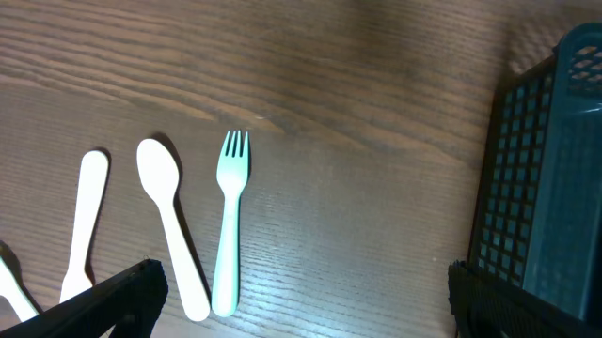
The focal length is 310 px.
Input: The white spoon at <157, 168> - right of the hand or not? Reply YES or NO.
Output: NO
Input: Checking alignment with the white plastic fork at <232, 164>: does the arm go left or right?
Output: left
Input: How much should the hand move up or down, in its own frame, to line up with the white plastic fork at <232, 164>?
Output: down: 1.4 in
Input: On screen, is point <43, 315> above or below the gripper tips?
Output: below
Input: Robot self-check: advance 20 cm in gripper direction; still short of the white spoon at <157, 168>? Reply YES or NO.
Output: NO
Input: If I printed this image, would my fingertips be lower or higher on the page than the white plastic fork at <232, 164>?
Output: lower
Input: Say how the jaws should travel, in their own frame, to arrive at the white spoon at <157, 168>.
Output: left: 4.9 in, down: 1.6 in, forward: 6.4 in
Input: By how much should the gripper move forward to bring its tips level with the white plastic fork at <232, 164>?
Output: 6.3 in
